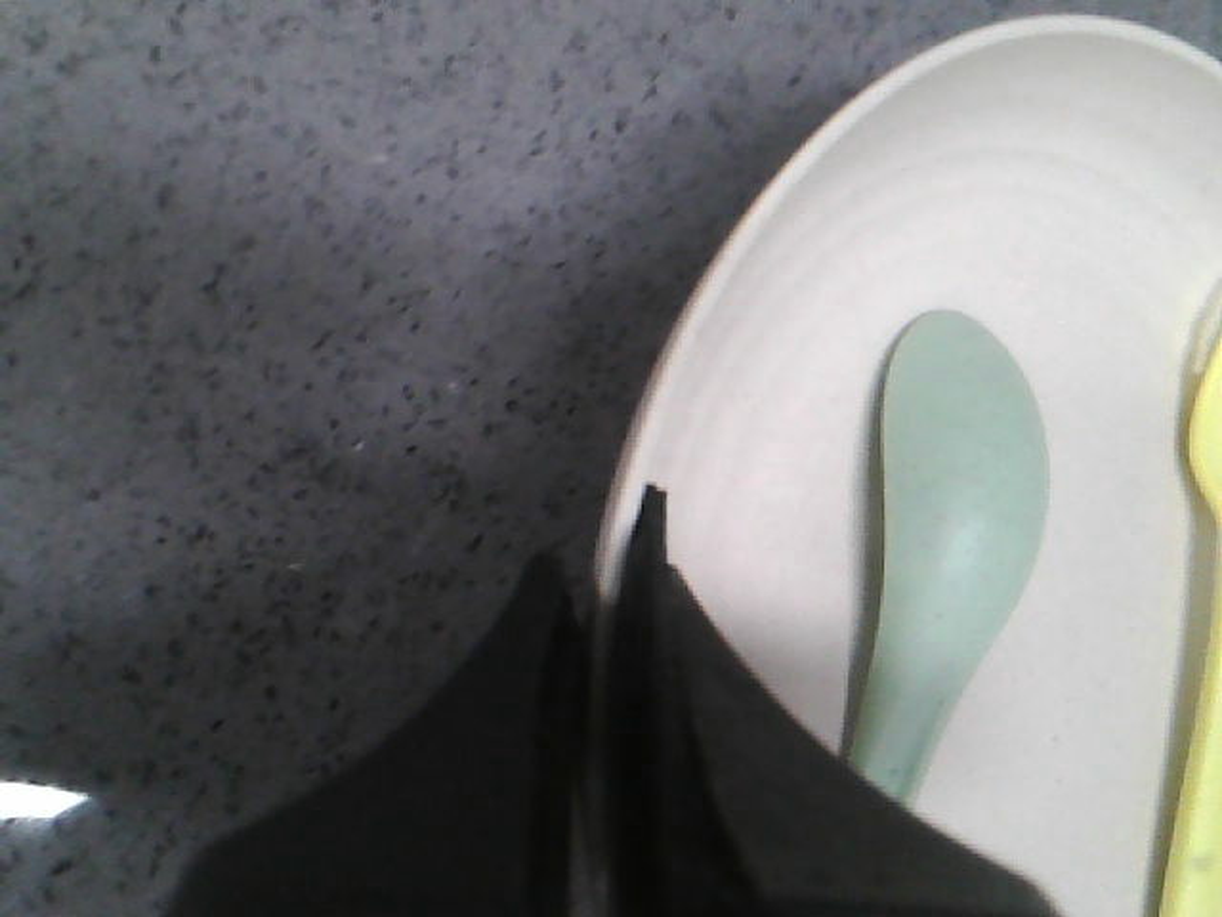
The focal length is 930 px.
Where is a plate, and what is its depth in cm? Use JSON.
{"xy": [802, 383], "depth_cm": 17.4}
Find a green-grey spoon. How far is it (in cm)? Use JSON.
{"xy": [949, 537], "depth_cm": 18.6}
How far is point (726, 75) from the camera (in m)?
0.206
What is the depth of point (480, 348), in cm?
17.9
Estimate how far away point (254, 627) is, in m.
0.159
